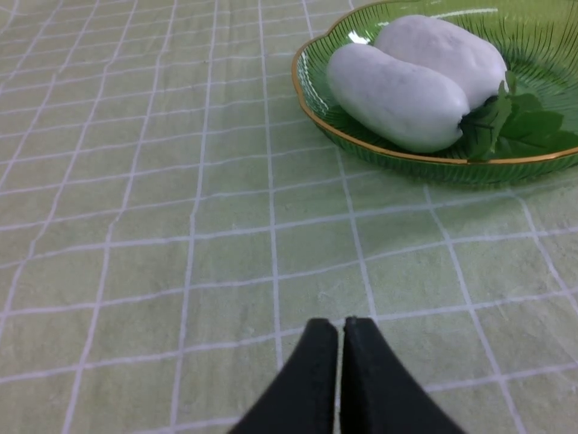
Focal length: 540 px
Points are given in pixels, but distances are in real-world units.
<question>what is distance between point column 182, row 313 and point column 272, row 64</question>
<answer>28.3 cm</answer>
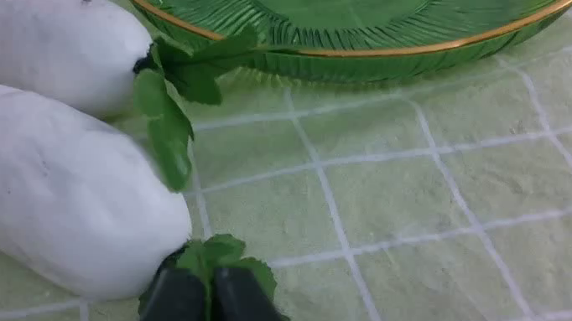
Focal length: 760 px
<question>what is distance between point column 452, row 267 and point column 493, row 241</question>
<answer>2.0 cm</answer>
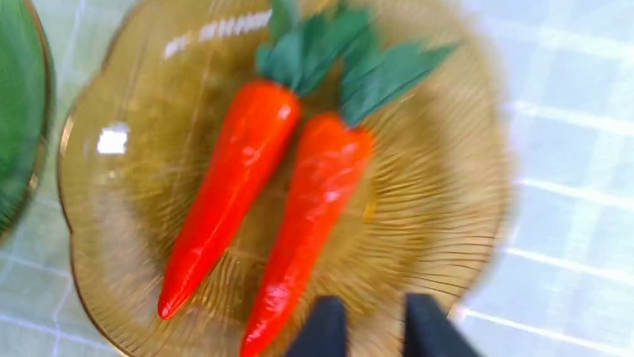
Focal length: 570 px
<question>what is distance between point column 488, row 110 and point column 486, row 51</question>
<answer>3.8 cm</answer>
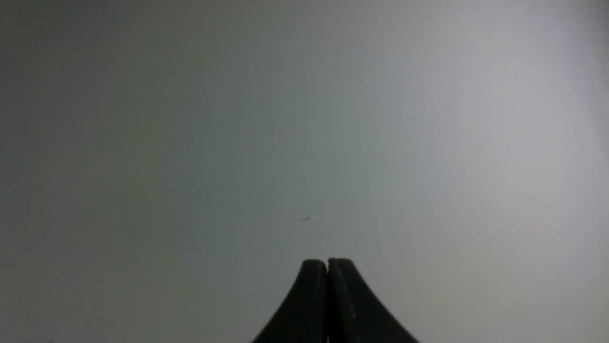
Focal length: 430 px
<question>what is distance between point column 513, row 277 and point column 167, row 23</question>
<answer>36.0 cm</answer>
